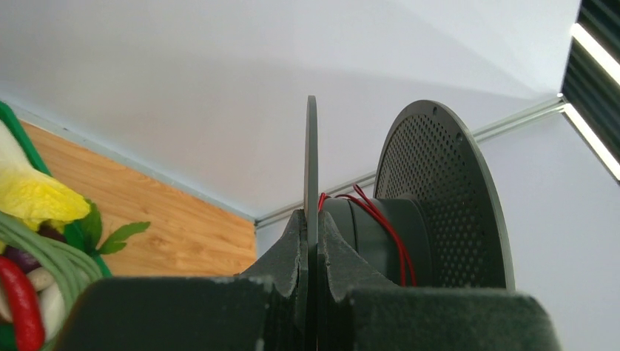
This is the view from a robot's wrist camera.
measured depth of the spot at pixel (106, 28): 480 millimetres
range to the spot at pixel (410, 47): 609 millimetres
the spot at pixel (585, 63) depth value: 2693 millimetres
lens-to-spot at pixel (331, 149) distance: 847 millimetres
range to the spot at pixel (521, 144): 828 millimetres
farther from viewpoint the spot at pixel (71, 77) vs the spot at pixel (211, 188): the spot at pixel (211, 188)
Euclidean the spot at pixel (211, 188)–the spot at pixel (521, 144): 847 millimetres
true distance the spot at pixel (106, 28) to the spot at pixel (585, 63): 3553 millimetres
